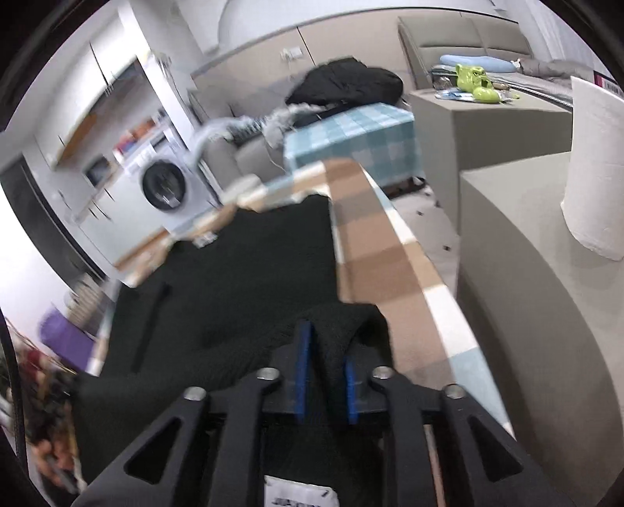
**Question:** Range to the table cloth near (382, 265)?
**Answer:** 0.244 m

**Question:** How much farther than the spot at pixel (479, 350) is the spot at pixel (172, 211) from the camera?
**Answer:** 1.971 m

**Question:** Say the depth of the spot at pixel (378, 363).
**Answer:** 0.089 m

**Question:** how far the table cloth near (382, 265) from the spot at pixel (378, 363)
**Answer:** 0.166 m

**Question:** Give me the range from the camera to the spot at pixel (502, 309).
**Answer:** 0.198 m

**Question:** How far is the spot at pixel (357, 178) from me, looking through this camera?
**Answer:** 0.392 m

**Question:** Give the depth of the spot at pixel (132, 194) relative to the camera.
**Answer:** 1.915 m

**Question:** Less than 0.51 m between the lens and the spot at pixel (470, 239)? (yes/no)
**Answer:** Yes

